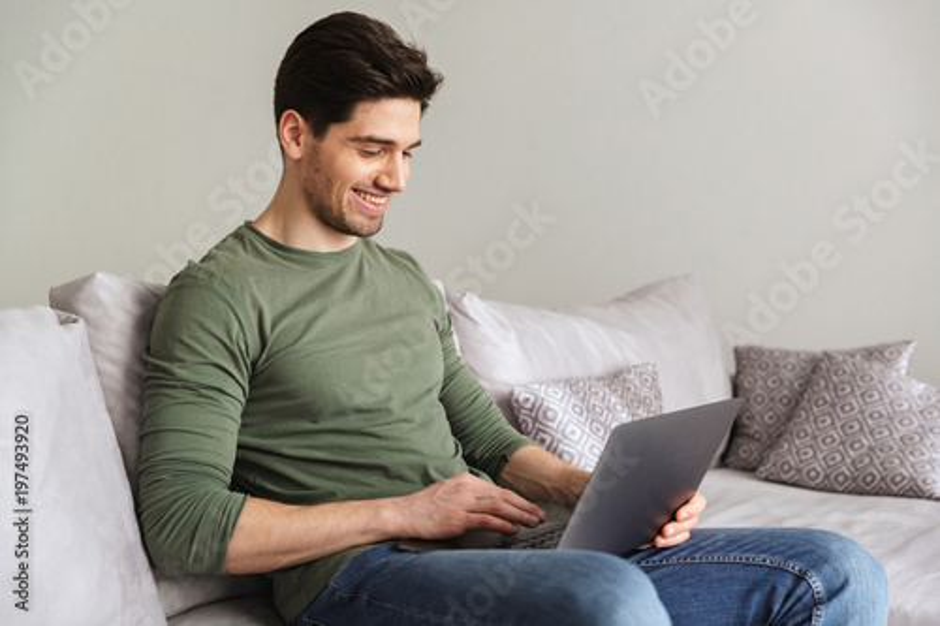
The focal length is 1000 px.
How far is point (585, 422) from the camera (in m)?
2.00
